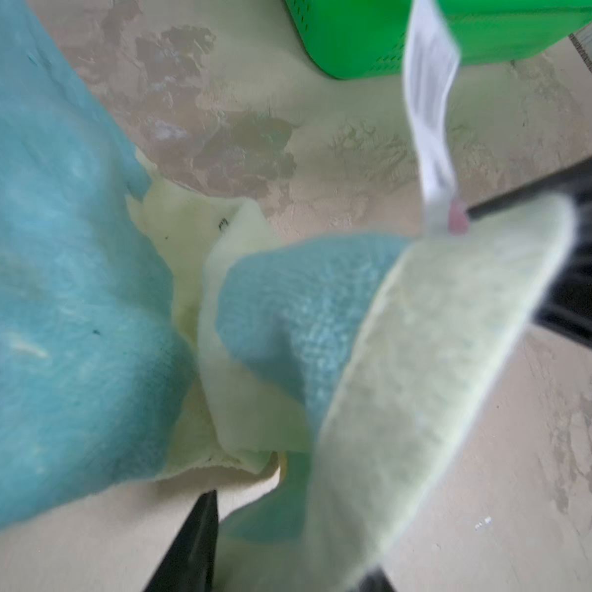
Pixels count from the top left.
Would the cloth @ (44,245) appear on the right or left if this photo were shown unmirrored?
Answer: left
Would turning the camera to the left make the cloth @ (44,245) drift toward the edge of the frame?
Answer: no
